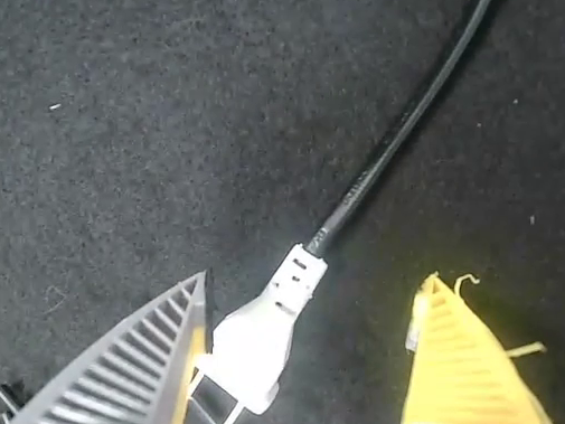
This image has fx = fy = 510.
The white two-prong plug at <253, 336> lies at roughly 13 cm from the camera.
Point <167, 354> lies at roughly 10 cm from the camera.
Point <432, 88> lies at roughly 12 cm from the camera.
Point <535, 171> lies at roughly 12 cm from the camera.
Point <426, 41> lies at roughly 13 cm from the camera.
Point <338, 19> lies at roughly 13 cm from the camera.
